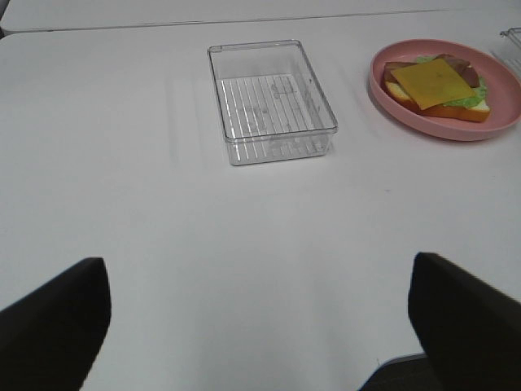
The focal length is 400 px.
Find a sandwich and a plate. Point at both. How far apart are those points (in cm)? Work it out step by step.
Sandwich: at (435, 85), depth ~ 55.2 cm
Plate: at (503, 95), depth ~ 57.3 cm
Gap in the image plane ~ 10.6 cm
Depth gap = 57.3 - 55.2 = 2.1 cm
Distance = sqrt(gap in the image plane**2 + depth gap**2) = sqrt(10.6**2 + 2.1**2) = 10.8 cm
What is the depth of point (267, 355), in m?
0.344
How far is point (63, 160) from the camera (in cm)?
47.9
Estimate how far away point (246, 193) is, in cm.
45.8
